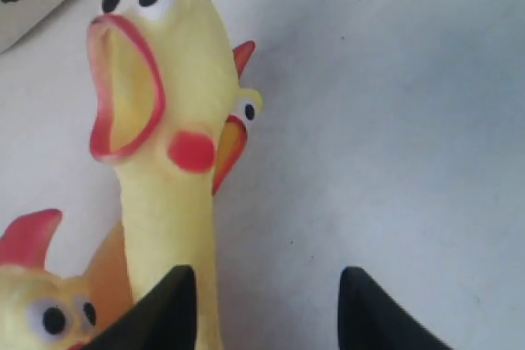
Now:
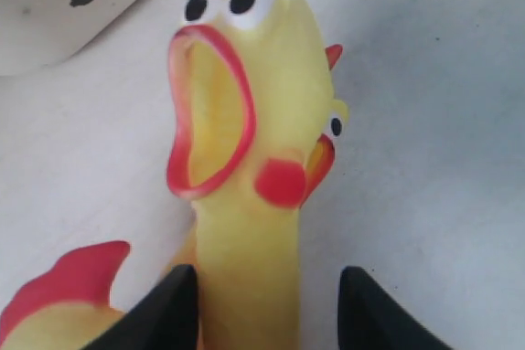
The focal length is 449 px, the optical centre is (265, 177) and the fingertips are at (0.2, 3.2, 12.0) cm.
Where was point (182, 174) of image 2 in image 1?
[104, 142]
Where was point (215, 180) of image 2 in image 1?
[131, 146]
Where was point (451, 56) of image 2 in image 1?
[356, 52]
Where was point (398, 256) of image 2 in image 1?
[313, 228]
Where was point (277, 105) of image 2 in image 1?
[182, 87]
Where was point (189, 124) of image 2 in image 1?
[110, 101]
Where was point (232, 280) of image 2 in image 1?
[153, 238]
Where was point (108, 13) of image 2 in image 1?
[39, 10]
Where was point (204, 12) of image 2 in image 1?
[117, 5]
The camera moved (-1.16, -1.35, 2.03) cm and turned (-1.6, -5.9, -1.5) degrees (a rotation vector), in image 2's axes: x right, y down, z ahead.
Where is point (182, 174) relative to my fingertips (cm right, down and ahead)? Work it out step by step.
In image 1: (104, 142)
Lens distortion: small
Without the rotation = (104, 142) rotated by (1.6, 5.9, 1.5) degrees = (155, 127)
Parallax in y = 127 − 174 = -47 px
Pixels from centre = 127 − 177 = -50 px
Depth = (focal length × move down − pixels from centre × move ahead) / parallax = (449 × (-1.35) − (-50) × 2.03) / (-47) = (-606.15 − (-101.5)) / (-47) = -504.65 / (-47) = 10.7 cm
Right of the camera = (x − centre x) × depth / focal length = (182 − 265) × 10.7 / 449 = -2.0 cm
Down from the camera = (y − centre y) × depth / focal length = (174 − 177) × 10.7 / 449 = -0.1 cm
Offset = (right, down, depth) − fingertips = (-2.0, -0.1, 10.7) − (0.2, 3.2, 12.0) = (-2.2, -3.3, -1.3) cm
Between the fingers? no
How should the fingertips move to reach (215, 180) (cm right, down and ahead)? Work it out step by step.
In image 1: (131, 146)
Lens distortion: small
Without the rotation = (131, 146) rotated by (1.6, 5.9, 1.5) degrees = (181, 131)
Parallax in y = 131 − 180 = -49 px
Pixels from centre = 131 − 177 = -46 px
Depth = (focal length × move down − pixels from centre × move ahead) / parallax = (449 × (-1.35) − (-46) × 2.03) / (-49) = (-606.15 − (-93.38)) / (-49) = -512.77 / (-49) = 10.5 cm
Right of the camera = (x − centre x) × depth / focal length = (215 − 265) × 10.5 / 449 = -1.2 cm
Down from the camera = (y − centre y) × depth / focal length = (180 − 177) × 10.5 / 449 = 0.1 cm
Offset = (right, down, depth) − fingertips = (-1.2, 0.1, 10.5) − (0.2, 3.2, 12.0) = (-1.4, -3.1, -1.5) cm
Between the fingers? no
